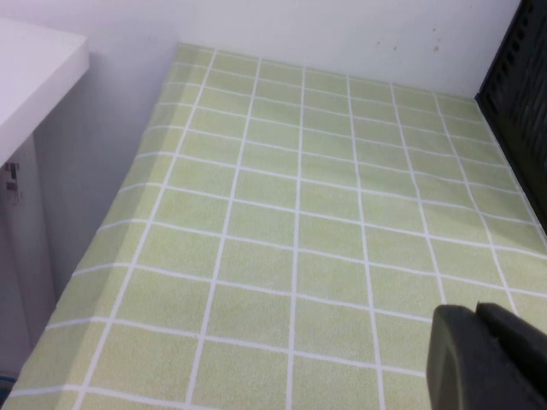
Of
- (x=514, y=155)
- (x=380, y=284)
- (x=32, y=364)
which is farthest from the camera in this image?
(x=514, y=155)

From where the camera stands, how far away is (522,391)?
7.9cm

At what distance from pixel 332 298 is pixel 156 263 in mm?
111

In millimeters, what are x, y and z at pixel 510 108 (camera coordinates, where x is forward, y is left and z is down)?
(532, -238, -104)

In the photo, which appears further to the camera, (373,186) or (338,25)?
(338,25)

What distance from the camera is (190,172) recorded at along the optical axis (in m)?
0.398

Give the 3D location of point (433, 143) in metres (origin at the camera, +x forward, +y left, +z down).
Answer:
(0.509, -0.154, -0.065)

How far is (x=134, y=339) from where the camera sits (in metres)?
0.275

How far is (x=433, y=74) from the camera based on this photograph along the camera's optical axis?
0.598 metres

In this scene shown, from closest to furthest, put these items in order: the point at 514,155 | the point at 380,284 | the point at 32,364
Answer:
1. the point at 32,364
2. the point at 380,284
3. the point at 514,155

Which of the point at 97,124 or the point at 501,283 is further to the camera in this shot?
the point at 97,124

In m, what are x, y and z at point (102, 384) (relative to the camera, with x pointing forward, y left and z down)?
(0.252, 0.083, 0.084)

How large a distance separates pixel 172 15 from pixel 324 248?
334mm

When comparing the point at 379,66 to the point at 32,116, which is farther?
the point at 379,66

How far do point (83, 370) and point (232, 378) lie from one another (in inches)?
2.88

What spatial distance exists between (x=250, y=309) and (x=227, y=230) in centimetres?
7.0

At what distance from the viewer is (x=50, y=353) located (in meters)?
0.261

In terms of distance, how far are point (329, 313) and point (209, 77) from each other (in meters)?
0.307

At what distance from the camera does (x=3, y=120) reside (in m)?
0.388

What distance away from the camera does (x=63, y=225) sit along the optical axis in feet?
2.417

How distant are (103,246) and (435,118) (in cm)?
37.9

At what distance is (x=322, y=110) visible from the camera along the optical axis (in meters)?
0.519

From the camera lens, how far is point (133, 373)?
260 mm
